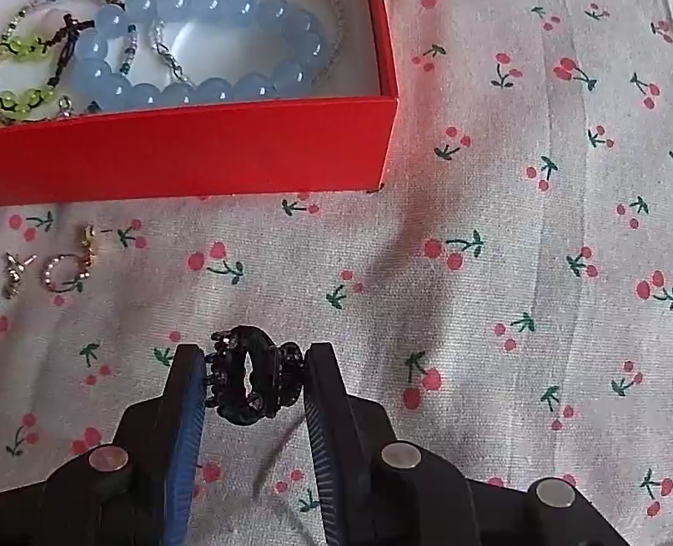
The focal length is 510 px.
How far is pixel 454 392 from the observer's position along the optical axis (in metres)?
0.15

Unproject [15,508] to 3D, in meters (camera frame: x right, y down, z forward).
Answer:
(-0.051, 0.041, 0.066)

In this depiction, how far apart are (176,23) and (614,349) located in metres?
0.18

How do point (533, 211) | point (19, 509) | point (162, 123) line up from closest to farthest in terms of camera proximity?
point (19, 509) < point (162, 123) < point (533, 211)

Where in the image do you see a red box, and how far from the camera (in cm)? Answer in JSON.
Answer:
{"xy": [139, 155], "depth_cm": 14.0}

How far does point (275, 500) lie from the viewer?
0.470 feet

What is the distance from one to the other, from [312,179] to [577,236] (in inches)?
3.68

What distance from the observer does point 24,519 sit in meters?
0.06

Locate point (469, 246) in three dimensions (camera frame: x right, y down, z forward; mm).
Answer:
(43, -8, 162)

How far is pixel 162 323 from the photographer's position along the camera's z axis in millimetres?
164

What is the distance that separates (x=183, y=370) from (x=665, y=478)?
0.535 ft

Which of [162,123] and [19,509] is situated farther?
[162,123]

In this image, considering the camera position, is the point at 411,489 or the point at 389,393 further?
the point at 389,393

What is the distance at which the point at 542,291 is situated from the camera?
0.525 ft

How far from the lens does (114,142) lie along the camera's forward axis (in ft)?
0.43

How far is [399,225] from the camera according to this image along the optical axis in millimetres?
170

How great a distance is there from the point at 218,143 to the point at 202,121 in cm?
1.3

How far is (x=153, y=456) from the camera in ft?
0.26

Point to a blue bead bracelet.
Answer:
[207,47]
